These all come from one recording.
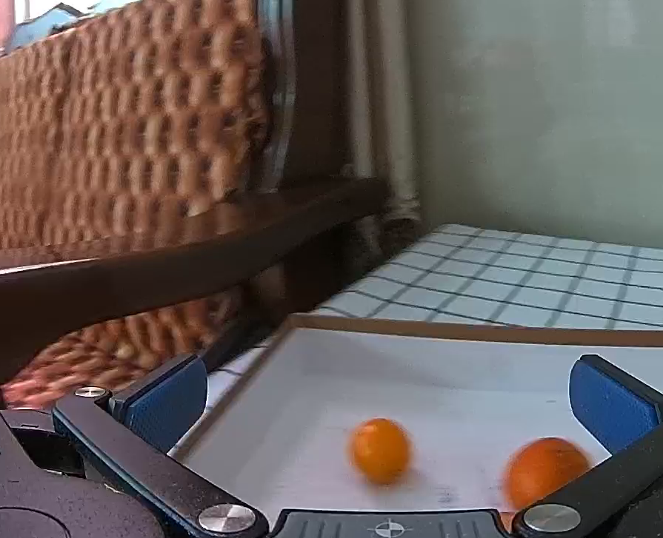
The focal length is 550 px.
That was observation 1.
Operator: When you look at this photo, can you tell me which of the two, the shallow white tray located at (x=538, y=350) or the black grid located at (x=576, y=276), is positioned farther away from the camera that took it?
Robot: the black grid
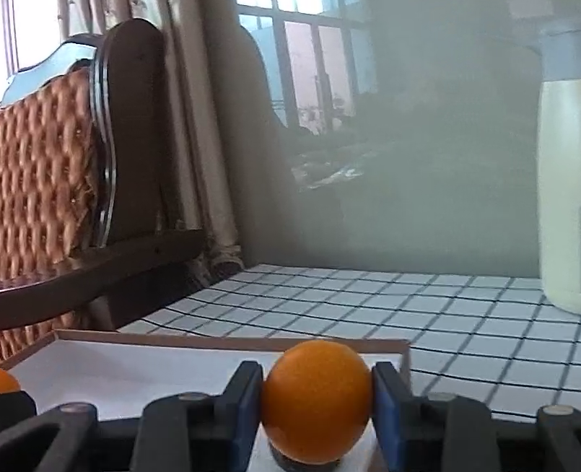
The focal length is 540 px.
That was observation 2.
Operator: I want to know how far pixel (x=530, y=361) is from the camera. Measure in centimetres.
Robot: about 38.8 cm
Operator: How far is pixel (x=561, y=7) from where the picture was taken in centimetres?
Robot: about 50.3 cm
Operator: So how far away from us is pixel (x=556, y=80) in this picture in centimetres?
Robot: about 42.6 cm
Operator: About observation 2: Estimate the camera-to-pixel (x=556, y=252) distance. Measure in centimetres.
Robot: about 45.1 cm
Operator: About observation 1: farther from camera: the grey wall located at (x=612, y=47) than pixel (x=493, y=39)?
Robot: no
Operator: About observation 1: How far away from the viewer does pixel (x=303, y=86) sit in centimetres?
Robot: about 60.0 cm
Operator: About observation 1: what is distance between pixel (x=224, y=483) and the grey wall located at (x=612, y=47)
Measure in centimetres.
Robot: about 57.8 cm
